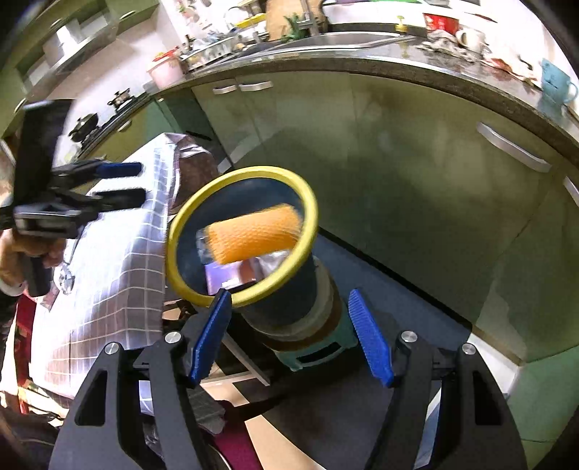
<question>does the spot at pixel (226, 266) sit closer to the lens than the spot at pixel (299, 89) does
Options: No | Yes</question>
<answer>Yes</answer>
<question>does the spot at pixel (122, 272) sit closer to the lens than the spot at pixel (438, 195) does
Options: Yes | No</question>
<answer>Yes</answer>
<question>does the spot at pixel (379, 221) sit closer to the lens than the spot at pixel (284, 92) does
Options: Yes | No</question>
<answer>No</answer>
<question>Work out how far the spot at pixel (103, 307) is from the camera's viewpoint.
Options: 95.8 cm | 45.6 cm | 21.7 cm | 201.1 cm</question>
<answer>21.7 cm</answer>
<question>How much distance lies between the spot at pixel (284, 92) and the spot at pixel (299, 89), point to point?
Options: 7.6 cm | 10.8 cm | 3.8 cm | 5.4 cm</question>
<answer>5.4 cm</answer>
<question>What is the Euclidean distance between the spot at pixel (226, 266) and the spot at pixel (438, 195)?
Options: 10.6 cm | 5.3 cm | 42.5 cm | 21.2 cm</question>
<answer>42.5 cm</answer>
